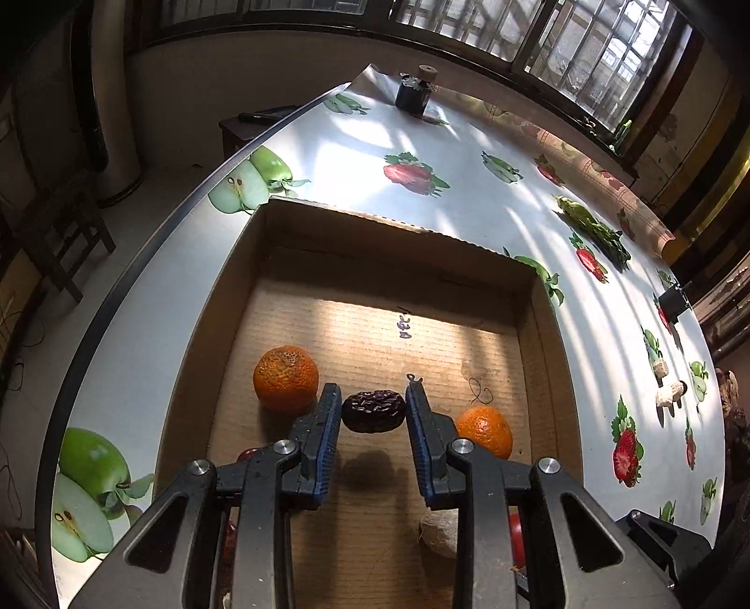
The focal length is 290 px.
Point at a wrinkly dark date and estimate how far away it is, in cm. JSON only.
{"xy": [374, 411], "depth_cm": 11.0}
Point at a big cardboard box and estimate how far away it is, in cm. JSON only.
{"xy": [539, 328], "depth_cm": 17.9}
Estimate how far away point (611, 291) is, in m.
0.284
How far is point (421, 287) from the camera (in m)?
0.193
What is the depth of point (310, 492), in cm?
6.3
